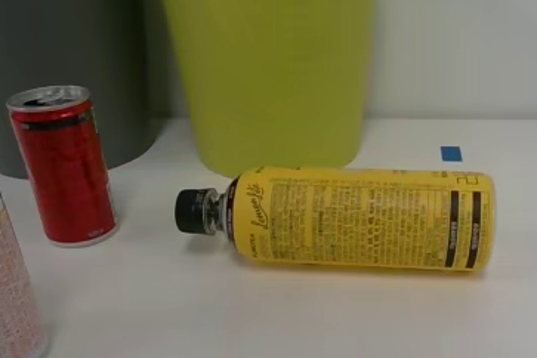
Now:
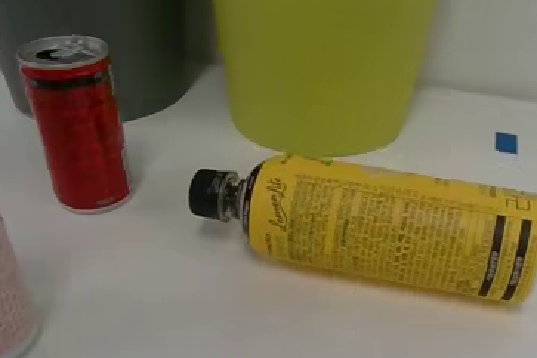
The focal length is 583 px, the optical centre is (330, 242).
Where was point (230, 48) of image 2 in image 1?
[194, 91]
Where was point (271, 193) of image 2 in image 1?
[251, 197]
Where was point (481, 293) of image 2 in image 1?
[447, 264]
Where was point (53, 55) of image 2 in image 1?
[39, 102]
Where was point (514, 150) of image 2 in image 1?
[459, 158]
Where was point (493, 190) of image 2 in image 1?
[444, 173]
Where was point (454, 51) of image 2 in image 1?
[394, 82]
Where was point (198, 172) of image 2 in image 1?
[181, 192]
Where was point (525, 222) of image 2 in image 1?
[476, 193]
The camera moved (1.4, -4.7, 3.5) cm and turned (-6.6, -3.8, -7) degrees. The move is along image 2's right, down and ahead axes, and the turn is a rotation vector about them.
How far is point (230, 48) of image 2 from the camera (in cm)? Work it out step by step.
Same point in image 1: (194, 91)
Lens distortion: small
Without the rotation = (194, 91) rotated by (6.6, 3.8, 7) degrees = (254, 6)
Parallax in y = 6 - 48 = -42 px
Pixels from centre = 6 - 242 = -236 px
Depth = (focal length · move down - pixels from centre · move ahead) / parallax = (583 · (-4.7) - (-236) · 3.5) / (-42) = (-2740.1 - (-826)) / (-42) = -1914.1 / (-42) = 45.6 cm
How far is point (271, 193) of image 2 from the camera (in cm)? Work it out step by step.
Same point in image 1: (251, 197)
Lens distortion: small
Without the rotation = (251, 197) rotated by (6.6, 3.8, 7) degrees = (299, 122)
Parallax in y = 122 - 193 = -71 px
Pixels from centre = 122 - 242 = -120 px
Depth = (focal length · move down - pixels from centre · move ahead) / parallax = (583 · (-4.7) - (-120) · 3.5) / (-71) = (-2740.1 - (-420)) / (-71) = -2320.1 / (-71) = 32.7 cm
